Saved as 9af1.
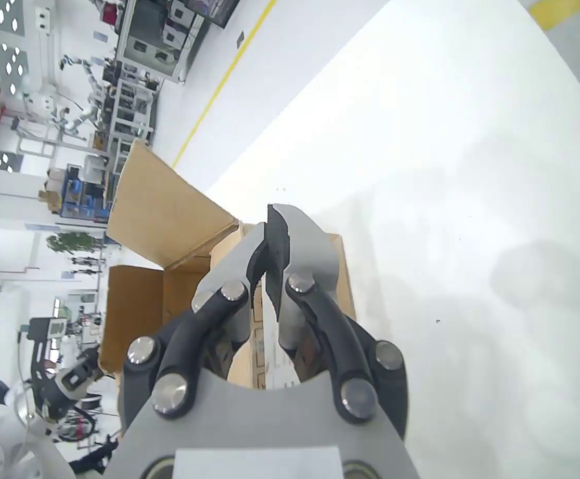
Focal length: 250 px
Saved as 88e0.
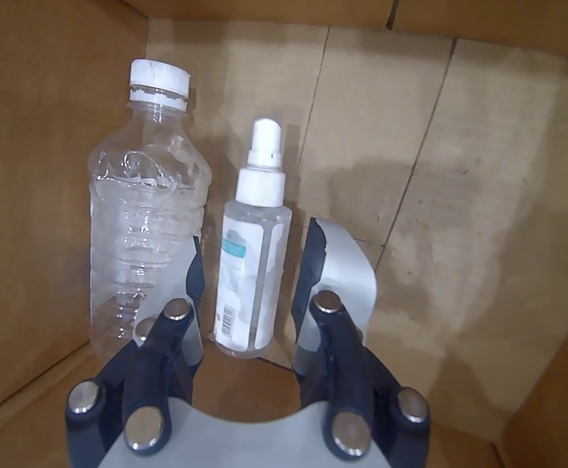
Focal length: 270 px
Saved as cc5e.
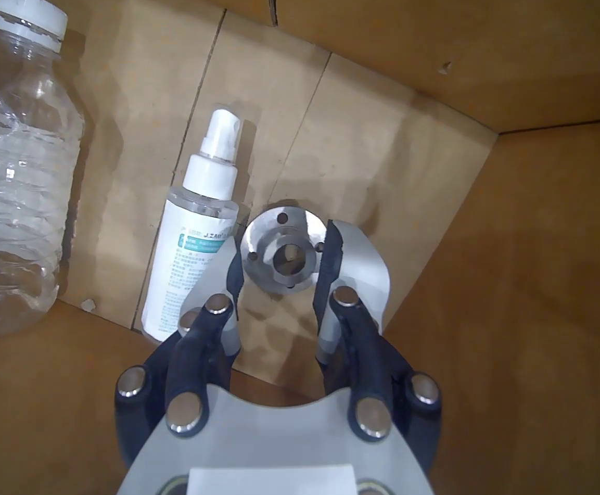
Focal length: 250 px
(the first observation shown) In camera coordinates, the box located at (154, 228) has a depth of 0.32 m.
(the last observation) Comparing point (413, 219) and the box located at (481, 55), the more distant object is point (413, 219).
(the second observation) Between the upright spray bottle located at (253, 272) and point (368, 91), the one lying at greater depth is point (368, 91).
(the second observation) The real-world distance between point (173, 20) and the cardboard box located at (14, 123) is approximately 0.11 m.
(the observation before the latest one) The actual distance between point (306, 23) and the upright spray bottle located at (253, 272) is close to 0.13 m.
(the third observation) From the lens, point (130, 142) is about 0.14 m away.
